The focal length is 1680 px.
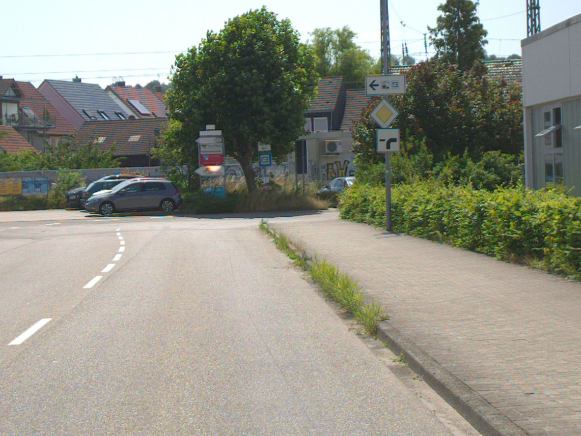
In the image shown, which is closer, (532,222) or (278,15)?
(532,222)

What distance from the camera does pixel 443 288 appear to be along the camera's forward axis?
21.5 metres

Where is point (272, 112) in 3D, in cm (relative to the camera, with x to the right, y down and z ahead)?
(-80, -464, 7458)

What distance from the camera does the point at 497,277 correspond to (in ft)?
74.5

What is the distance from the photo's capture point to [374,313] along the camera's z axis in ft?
56.5

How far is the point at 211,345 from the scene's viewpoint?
16.0 meters

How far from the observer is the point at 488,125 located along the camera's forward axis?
2183 inches

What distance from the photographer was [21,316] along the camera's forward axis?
19.6 m

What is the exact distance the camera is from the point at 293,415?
36.9 feet

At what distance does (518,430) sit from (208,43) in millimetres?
66746

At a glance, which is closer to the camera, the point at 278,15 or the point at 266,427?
the point at 266,427

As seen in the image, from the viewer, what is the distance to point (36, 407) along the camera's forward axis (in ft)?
37.7

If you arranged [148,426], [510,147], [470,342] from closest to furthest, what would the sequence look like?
1. [148,426]
2. [470,342]
3. [510,147]

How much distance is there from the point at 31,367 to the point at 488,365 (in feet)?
12.6

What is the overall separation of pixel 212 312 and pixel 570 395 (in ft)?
30.3

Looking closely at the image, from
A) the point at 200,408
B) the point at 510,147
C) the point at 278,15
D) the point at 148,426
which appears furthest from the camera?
the point at 278,15

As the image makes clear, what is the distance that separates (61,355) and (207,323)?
3.77m

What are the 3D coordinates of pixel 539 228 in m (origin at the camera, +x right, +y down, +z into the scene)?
(3.71, 0.15, 25.25)

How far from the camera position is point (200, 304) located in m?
21.2

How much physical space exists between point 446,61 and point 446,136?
2.93 m

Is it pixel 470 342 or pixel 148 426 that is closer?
pixel 148 426

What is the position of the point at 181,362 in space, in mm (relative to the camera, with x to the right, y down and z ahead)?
(-935, 1229, 14455)

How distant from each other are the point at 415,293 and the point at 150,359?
7.14m
